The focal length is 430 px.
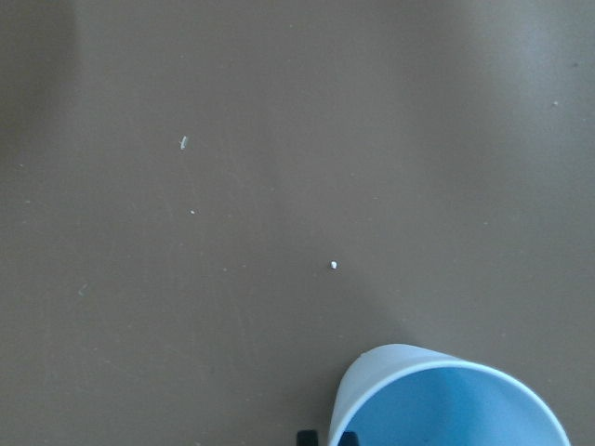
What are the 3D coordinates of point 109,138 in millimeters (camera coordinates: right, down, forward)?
(-99, -46, 228)

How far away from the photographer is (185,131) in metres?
0.23

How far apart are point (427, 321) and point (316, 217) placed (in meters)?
0.07

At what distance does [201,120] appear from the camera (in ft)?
0.74

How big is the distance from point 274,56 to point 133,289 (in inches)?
5.58

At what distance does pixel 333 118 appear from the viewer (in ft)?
0.74

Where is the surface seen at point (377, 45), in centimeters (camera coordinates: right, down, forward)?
(4.2, -9.5, 22.7)

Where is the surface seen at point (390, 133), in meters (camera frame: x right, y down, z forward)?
(0.048, -0.047, 0.222)

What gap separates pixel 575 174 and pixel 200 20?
0.21 metres

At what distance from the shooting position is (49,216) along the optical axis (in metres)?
0.23

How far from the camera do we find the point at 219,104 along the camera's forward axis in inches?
8.95

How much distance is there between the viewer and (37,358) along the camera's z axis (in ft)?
0.71

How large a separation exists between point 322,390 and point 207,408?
57mm

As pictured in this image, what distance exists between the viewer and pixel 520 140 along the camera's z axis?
0.721ft

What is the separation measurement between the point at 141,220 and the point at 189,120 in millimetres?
58

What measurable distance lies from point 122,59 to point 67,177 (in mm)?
69

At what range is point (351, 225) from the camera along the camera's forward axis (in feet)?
0.72

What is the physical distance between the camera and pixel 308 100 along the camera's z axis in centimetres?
22.6
